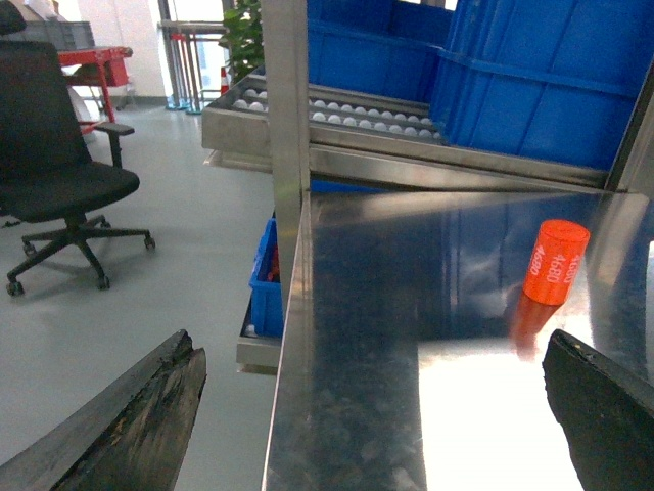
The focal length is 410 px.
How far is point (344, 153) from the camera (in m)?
0.72
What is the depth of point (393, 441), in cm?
30.1
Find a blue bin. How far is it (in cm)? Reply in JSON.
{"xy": [267, 292], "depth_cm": 97.6}
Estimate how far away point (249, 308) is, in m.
1.15
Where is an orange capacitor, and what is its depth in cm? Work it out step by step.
Position in the image: (562, 240)
Endpoints: (541, 303), (568, 221)
Size in the image = √((568 − 541)² + (303 − 221)²) = 86 px
Real size ≈ 9.3 cm
Depth = focal length × real size ÷ size in the image = 410 × 9.3 ÷ 86 = 44.3 cm
